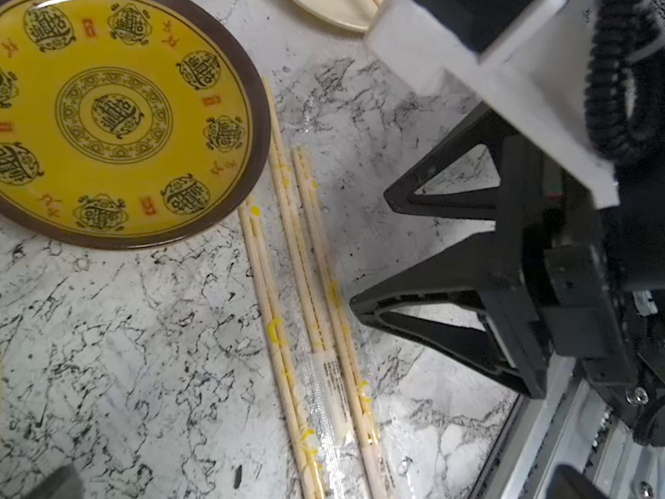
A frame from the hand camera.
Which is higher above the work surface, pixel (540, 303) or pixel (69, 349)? pixel (540, 303)
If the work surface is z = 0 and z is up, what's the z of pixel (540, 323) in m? 0.097
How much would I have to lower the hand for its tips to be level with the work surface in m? 0.110
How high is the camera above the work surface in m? 0.210
